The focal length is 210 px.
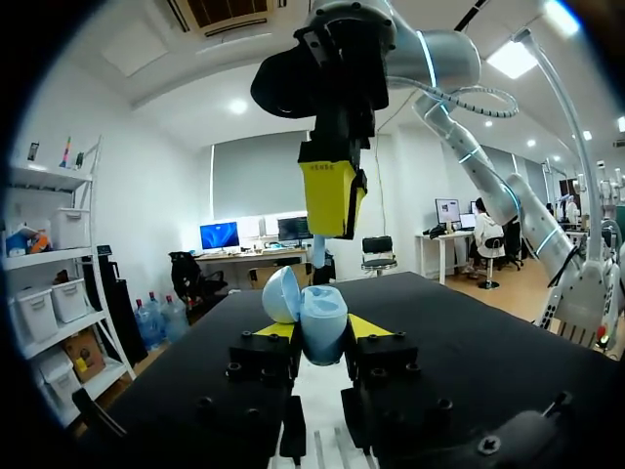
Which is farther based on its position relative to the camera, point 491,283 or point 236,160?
point 236,160

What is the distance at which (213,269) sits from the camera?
8.556ft

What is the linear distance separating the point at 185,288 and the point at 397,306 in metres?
2.090

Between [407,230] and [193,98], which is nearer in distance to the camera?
[193,98]

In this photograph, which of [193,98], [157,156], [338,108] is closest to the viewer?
[338,108]

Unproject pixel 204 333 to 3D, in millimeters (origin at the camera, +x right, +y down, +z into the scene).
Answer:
(-255, 205, 357)

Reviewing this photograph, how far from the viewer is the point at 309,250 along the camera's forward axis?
258.3 cm

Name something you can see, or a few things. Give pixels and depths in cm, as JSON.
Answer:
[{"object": "earbud case", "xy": [322, 327], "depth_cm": 9.7}, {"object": "upright earbud", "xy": [317, 252], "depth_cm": 13.2}]

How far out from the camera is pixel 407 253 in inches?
109.34

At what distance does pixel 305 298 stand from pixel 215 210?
313.6cm

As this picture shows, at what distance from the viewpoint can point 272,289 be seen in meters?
0.101

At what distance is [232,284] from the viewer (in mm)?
2640

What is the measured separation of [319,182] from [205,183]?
3332 mm

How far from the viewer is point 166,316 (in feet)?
4.396

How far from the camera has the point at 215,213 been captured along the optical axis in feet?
9.098

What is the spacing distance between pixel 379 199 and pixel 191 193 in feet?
9.204

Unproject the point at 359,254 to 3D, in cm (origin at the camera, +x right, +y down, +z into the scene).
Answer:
(51.6, 22.0, 281.2)

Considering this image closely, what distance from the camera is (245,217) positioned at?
2.794 m
